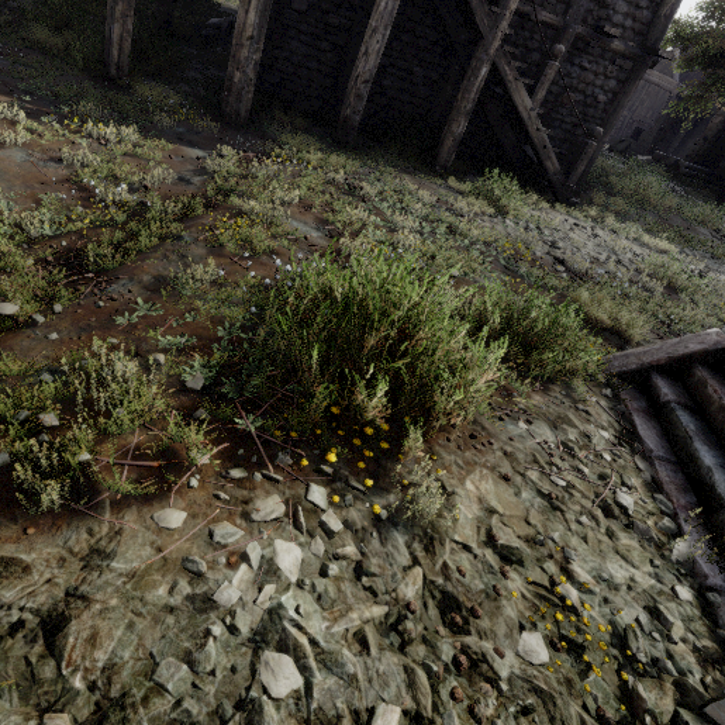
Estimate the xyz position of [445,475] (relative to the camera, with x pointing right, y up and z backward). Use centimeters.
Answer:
(51, -70, -288)

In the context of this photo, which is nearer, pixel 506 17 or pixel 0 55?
pixel 0 55

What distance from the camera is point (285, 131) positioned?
932cm

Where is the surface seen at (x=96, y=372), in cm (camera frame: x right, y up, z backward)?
(-155, -5, -253)

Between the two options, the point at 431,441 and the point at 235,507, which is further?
the point at 431,441

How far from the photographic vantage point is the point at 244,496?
2292 millimetres

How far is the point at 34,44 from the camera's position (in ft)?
25.6

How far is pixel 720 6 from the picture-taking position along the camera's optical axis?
1923cm

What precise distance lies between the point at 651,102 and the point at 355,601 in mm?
47327

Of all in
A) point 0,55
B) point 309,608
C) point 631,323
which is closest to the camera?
point 309,608

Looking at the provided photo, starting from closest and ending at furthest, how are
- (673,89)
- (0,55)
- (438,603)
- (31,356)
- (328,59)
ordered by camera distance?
(438,603) → (31,356) → (0,55) → (328,59) → (673,89)

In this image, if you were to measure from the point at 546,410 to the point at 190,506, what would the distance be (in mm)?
2915

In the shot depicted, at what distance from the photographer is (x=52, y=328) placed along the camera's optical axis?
9.32 ft

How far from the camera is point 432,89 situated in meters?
11.4

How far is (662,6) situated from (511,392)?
13.2 m

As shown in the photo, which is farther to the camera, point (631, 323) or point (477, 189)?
point (477, 189)

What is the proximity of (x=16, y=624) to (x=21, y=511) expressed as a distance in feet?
1.54

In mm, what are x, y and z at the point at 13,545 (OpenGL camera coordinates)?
(-1414, -737, -1769)

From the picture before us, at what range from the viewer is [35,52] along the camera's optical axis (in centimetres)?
789

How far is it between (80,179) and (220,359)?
437 cm

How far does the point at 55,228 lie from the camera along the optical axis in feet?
15.1

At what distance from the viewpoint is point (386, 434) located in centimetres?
295

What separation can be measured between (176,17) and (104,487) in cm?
1564
